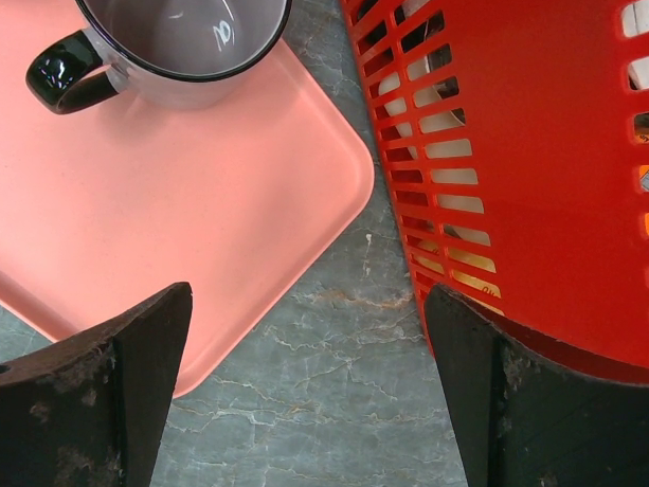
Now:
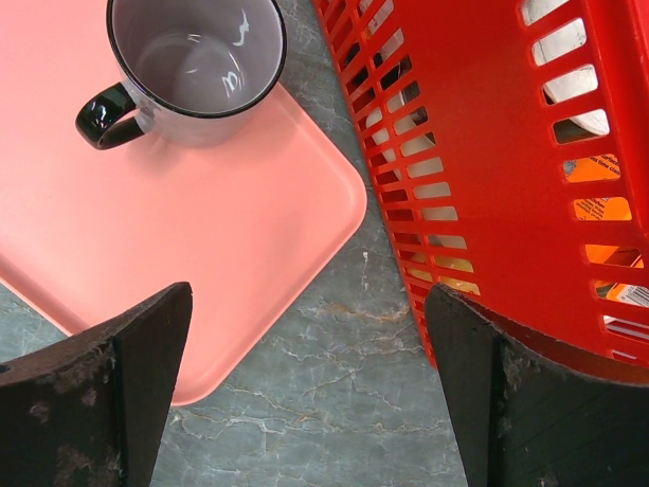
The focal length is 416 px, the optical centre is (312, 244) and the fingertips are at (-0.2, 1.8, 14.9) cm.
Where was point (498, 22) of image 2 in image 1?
out of view
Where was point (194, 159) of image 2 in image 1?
[178, 125]
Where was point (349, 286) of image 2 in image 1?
[350, 271]
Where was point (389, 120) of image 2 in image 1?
[408, 88]
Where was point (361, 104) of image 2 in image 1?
[375, 66]
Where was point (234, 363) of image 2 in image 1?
[223, 355]
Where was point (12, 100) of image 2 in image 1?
out of view
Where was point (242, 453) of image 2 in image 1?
[230, 446]
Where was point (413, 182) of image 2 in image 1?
[431, 163]
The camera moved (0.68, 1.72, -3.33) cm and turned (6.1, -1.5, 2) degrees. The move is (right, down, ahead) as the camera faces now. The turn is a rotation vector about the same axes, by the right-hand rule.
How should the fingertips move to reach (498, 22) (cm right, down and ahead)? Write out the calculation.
Same point in image 1: out of view, so can't triangulate
Depth ≈ 16.4 cm
Right of the camera = (x - centre x) * depth / focal length = (498 - 312) * 16.4 / 416 = 7.3 cm
Down from the camera = (y - centre y) * depth / focal length = (22 - 244) * 16.4 / 416 = -8.8 cm
Offset = (right, down, depth) - fingertips = (7.3, -8.8, 16.4) - (-0.2, 1.8, 14.9) = (7.5, -10.6, 1.5) cm
Is that point where the fingertips would close? no
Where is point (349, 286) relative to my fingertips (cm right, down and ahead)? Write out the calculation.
Same point in image 1: (350, 271)
Lens distortion: small
Without the rotation = (350, 271) rotated by (-6.1, 1.5, -2) degrees = (363, 315)
Disparity in y = 315 - 286 = 29 px
Pixels from centre = 315 - 244 = 71 px
Depth = (focal length * move down - pixels from centre * move ahead) / disparity = (416 * 1.72 - 71 * (-3.33)) / 29 = (715.52 - (-236.43)) / 29 = 951.95 / 29 = 32.8 cm
Right of the camera = (x - centre x) * depth / focal length = (349 - 312) * 32.8 / 416 = 2.9 cm
Down from the camera = (y - centre y) * depth / focal length = (286 - 244) * 32.8 / 416 = 3.3 cm
Offset = (right, down, depth) - fingertips = (2.9, 3.3, 32.8) - (-0.2, 1.8, 14.9) = (3.1, 1.5, 17.9) cm
Is that point where the fingertips would close? no
